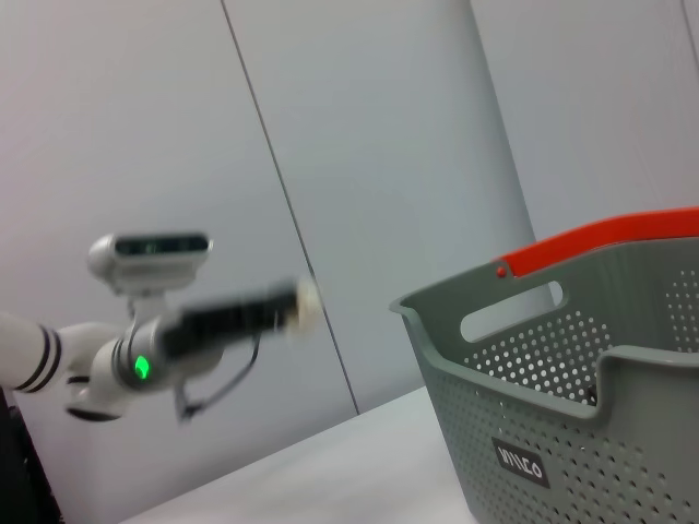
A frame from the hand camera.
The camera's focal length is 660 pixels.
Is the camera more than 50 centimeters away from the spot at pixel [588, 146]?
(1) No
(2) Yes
2
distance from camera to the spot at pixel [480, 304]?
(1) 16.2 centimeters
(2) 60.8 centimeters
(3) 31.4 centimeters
2
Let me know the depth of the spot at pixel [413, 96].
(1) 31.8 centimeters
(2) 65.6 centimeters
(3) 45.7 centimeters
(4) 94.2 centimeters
4
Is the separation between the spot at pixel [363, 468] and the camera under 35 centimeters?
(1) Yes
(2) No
2
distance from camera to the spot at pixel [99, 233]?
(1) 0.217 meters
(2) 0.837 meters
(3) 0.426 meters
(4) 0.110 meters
2
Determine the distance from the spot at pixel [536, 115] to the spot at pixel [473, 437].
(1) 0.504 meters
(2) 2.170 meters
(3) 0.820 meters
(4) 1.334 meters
1
